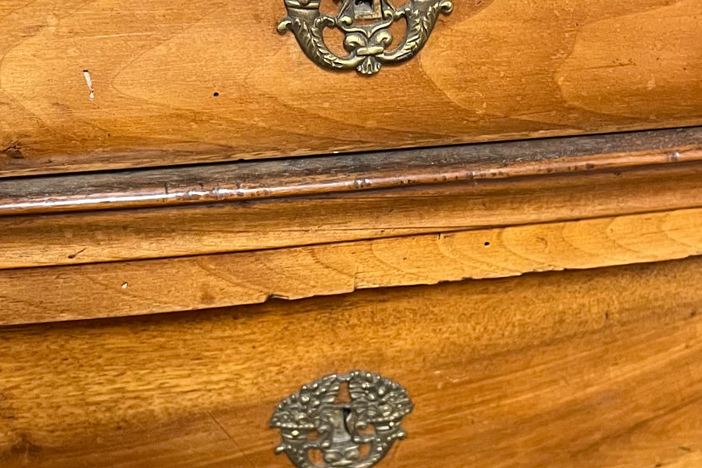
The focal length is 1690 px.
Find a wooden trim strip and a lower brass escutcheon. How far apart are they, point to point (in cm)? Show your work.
Wooden trim strip: at (344, 214), depth ~ 62.5 cm
Lower brass escutcheon: at (341, 422), depth ~ 67.4 cm
Difference across the image ~ 8.9 cm
Depth difference = 67.4 - 62.5 = 4.9 cm
Straight-line distance = sqrt(difference across the image**2 + depth difference**2) = sqrt(8.9**2 + 4.9**2) = 10.2 cm
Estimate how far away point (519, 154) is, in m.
0.621
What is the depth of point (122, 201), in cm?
59.3
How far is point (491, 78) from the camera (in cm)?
60.8
